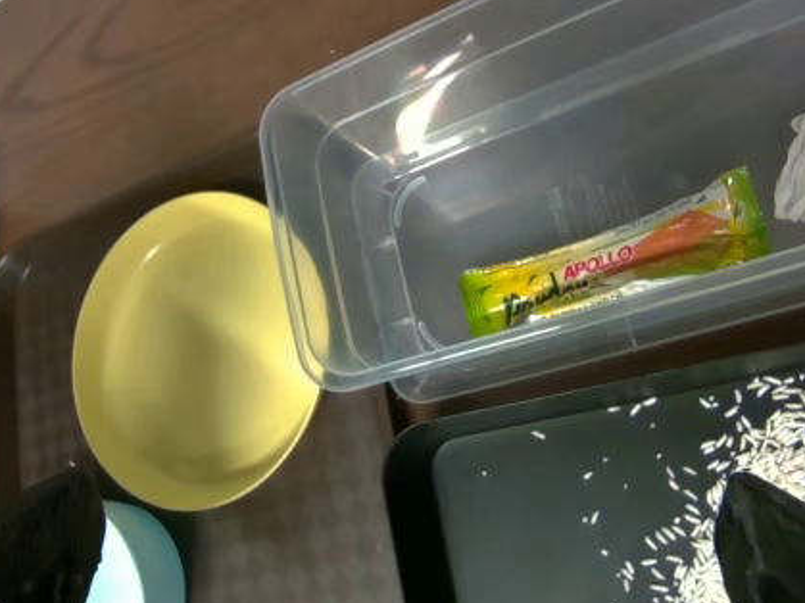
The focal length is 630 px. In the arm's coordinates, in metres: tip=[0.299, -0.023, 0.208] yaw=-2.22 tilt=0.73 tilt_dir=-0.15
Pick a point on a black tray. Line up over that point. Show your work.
Black tray: at (512, 580)
Going straight down, the gripper lands at: (584, 455)
Gap right in the picture ≈ -0.035 m
Gap up in the picture ≈ -0.058 m
Picture right, in the arm's axes = (cos(yaw), sin(yaw)) = (cos(-2.22), sin(-2.22)) = (-0.605, -0.797)
Picture up, in the arm's axes = (-sin(yaw), cos(yaw)) = (0.797, -0.605)
Move = gap right * picture right + gap up * picture up = -0.035 * (-0.605, -0.797) + (-0.058) * (0.797, -0.605) = (-0.025, 0.063) m
New position = tip + move = (0.299, -0.023) + (-0.025, 0.063) = (0.274, 0.040) m
Length of the move = sqrt((-0.025)^2 + 0.063^2) = 0.068 m
Lined up to begin with (within 0.02 m)? 0.068 >= 0.02, so no
